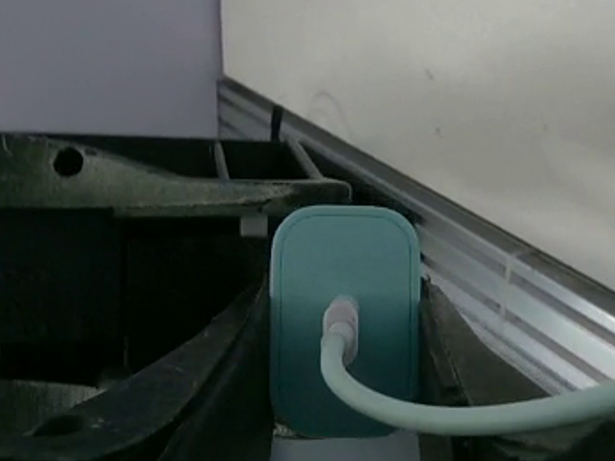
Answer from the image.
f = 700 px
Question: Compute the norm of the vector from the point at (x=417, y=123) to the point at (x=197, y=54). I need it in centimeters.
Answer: about 38.7cm

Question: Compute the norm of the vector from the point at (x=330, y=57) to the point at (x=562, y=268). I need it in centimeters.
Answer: about 29.5cm

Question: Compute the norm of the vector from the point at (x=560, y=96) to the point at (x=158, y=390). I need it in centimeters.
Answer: about 35.3cm

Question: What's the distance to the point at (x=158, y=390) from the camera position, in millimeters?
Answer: about 88mm

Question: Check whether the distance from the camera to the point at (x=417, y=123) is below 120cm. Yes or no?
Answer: yes

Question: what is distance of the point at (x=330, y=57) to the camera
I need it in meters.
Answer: about 0.608m

